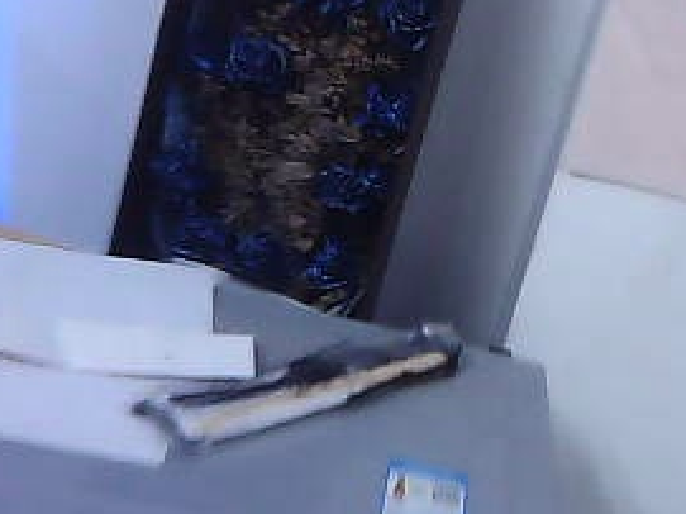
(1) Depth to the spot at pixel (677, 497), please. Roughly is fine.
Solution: 90 cm
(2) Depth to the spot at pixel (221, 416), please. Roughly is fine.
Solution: 64 cm
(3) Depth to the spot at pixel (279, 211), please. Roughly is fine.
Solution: 93 cm
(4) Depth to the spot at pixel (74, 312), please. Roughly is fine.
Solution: 71 cm
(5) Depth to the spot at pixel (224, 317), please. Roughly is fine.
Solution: 75 cm
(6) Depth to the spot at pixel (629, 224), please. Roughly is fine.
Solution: 83 cm
